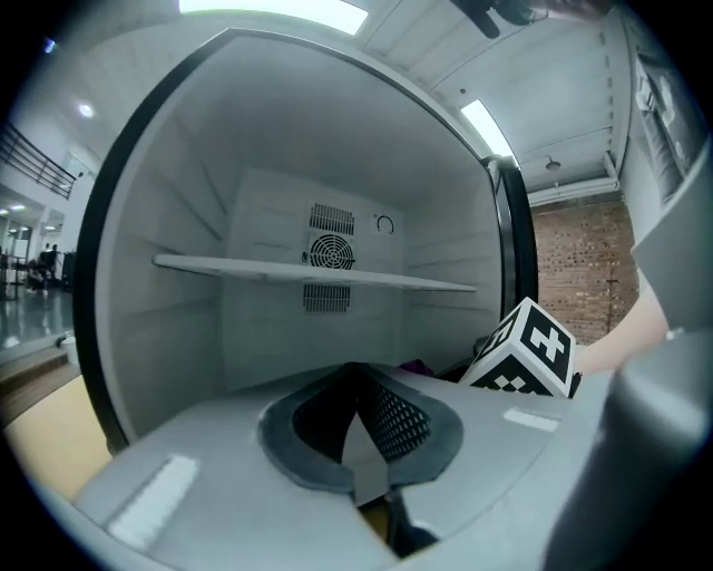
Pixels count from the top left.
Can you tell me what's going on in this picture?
A wide-angle camera on a gripper looks into an open, mostly empty fridge-like compartment, with a patterned cube at the right and a bright indoor space around it.

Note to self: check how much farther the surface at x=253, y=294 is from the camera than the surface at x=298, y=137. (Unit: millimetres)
58

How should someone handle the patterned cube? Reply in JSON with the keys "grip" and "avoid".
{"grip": "hold it gently by the edges", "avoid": "covering or scratching the printed patterns"}

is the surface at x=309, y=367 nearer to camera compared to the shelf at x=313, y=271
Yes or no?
No.

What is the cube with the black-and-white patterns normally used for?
Visual position tracking

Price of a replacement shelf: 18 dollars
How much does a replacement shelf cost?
A replacement shelf costs 18 dollars.

